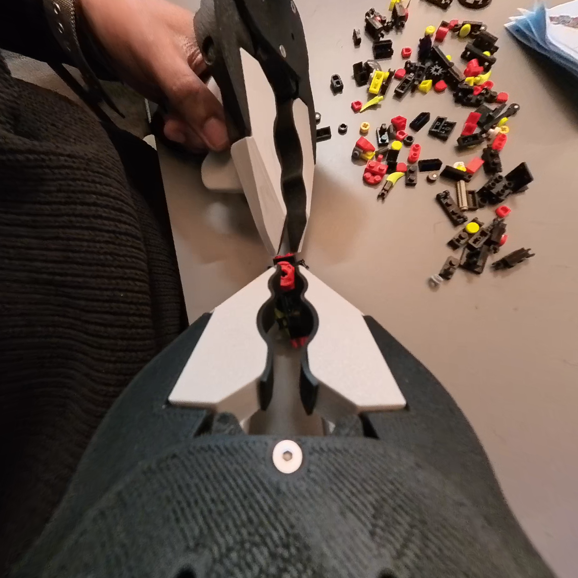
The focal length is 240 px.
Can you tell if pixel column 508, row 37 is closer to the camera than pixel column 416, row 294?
No
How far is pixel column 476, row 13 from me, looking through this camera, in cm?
22.7 cm
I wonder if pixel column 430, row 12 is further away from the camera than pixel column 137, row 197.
Yes
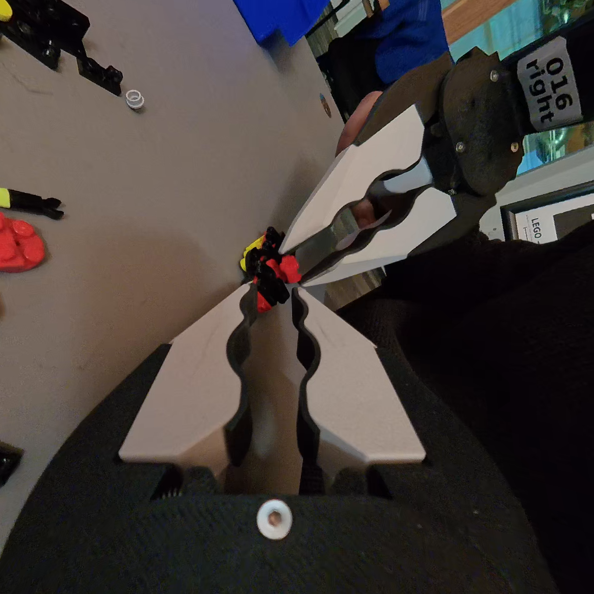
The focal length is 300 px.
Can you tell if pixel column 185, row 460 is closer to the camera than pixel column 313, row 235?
Yes
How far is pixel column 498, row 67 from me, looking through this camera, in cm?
17.8 cm
